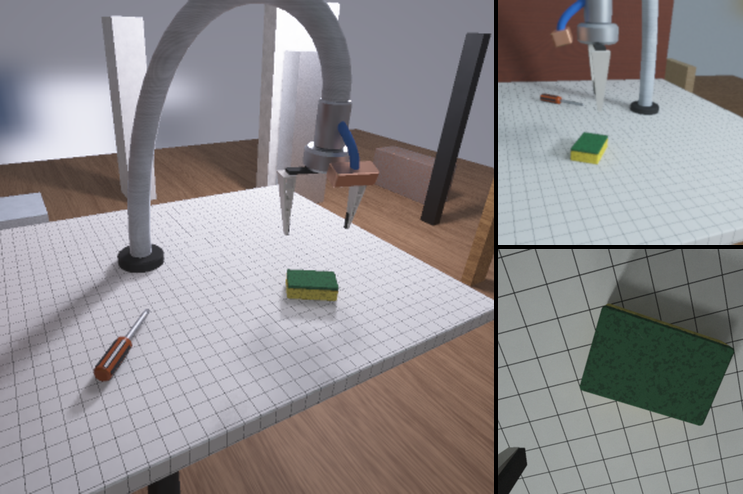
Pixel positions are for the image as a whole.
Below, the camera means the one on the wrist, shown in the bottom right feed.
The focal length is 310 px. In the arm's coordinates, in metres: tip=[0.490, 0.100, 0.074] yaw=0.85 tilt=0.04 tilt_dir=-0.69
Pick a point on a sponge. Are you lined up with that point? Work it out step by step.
Sponge: pixel (655, 365)
Spot straight below the gripper: (650, 385)
Error right in the picture ≈ 0.003 m
Error up in the picture ≈ 0.013 m
Picture right, in the arm's axes = (cos(yaw), sin(yaw)) = (cos(0.85), sin(0.85)) = (0.660, 0.751)
Picture up, in the arm's axes = (-sin(yaw), cos(yaw)) = (-0.751, 0.660)
Move = error right × picture right + error up × picture up = 0.003 × (0.660, 0.751) + 0.013 × (-0.751, 0.660) = (-0.008, 0.011) m
New position = tip + move = (0.490, 0.100) + (-0.008, 0.011) = (0.482, 0.111) m
Distance to move = √((-0.008)² + 0.011²) = 0.014 m
Lined up (within 0.02 m)? 0.014 < 0.02, so yes
